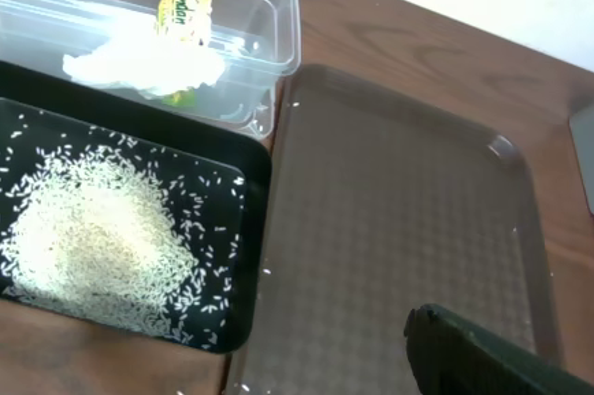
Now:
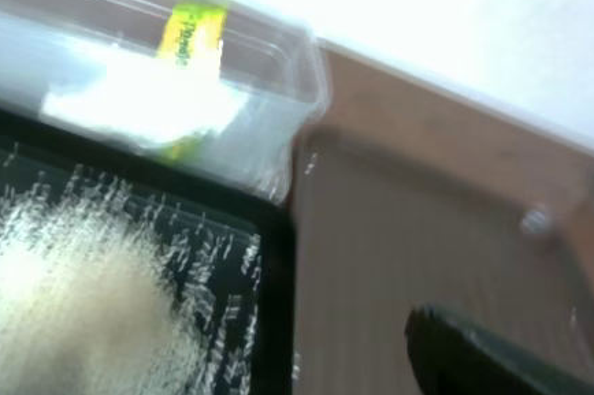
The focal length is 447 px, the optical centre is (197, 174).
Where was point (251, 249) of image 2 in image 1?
[237, 180]
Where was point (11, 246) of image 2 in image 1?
[48, 186]
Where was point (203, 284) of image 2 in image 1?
[197, 210]
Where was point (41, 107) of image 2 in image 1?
[62, 69]
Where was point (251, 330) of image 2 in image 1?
[234, 244]
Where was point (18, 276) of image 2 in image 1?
[56, 209]
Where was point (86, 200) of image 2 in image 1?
[104, 146]
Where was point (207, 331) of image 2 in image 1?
[199, 246]
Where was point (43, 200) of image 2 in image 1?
[69, 148]
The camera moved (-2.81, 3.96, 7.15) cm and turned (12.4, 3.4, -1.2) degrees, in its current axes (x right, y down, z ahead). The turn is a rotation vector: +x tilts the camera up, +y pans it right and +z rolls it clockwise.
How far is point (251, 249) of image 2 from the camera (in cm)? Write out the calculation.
Match in image 1: (237, 180)
Lens distortion: small
Without the rotation = (237, 180) rotated by (-12.4, -3.4, 1.2) degrees = (210, 279)
Shift in x = 210 − 251 = -41 px
Pixels from centre = 210 − 197 = 13 px
Depth = (focal length × move right − pixels from centre × move ahead) / shift = (447 × (-2.81) − 13 × 7.15) / (-41) = (-1256.07 − 92.95) / (-41) = -1349.02 / (-41) = 32.9 cm
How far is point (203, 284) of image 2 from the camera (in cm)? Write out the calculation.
Match in image 1: (197, 210)
Lens distortion: small
Without the rotation = (197, 210) rotated by (-12.4, -3.4, 1.2) degrees = (168, 311)
Shift in x = 168 − 203 = -35 px
Pixels from centre = 168 − 197 = -29 px
Depth = (focal length × move right − pixels from centre × move ahead) / shift = (447 × (-2.81) − (-29) × 7.15) / (-35) = (-1256.07 − (-207.35)) / (-35) = -1048.72 / (-35) = 30.0 cm
